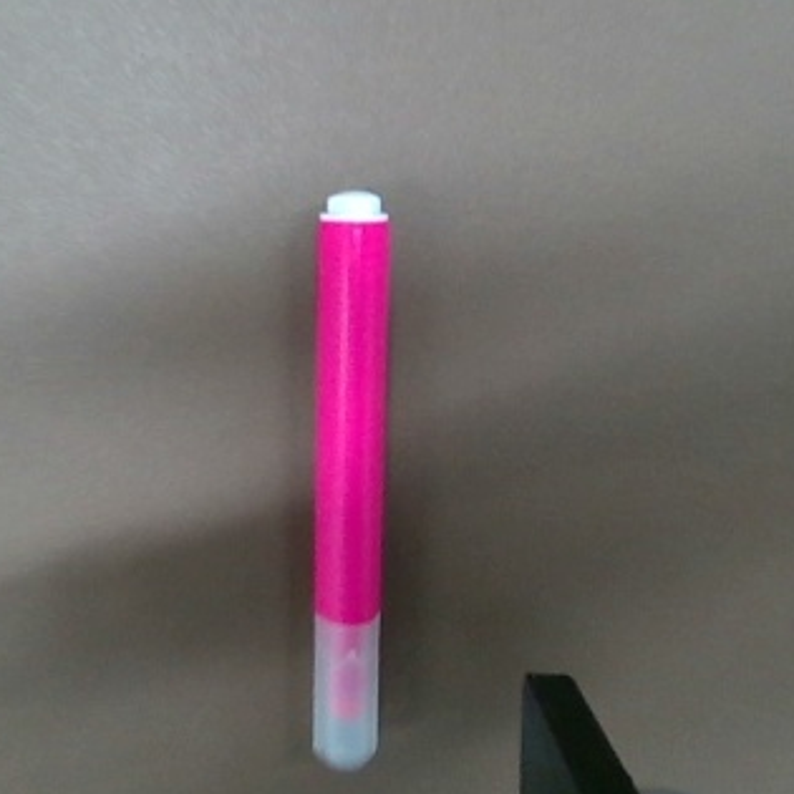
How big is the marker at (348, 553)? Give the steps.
Real span ≈ 13.7 cm
Opposite edges: (345, 770), (354, 193)
Span in pixels = sqrt((354 - 345)^2 + (770 - 193)^2) = 577 px
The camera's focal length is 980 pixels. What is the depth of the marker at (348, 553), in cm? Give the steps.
Distance = focal length * real span / span in pixels = 980 * 13.7 / 577 = 23.3 cm
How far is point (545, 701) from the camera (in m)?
0.138
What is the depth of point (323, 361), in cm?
21.7
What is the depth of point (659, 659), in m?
0.241
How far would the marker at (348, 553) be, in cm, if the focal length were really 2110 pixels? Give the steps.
Distance = focal length * real span / span in pixels = 2110 * 13.7 / 577 = 50.1 cm
